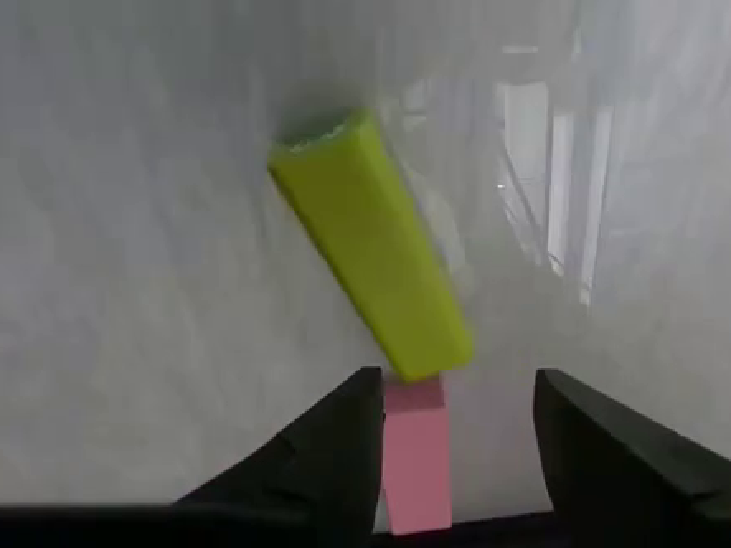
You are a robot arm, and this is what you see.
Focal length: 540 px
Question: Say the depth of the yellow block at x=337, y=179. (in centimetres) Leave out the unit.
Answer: 11.6

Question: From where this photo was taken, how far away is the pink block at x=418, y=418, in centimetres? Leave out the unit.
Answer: 16.1

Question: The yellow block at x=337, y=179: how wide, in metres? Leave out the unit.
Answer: 0.025

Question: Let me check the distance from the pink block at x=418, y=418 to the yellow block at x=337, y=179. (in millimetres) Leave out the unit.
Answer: 79

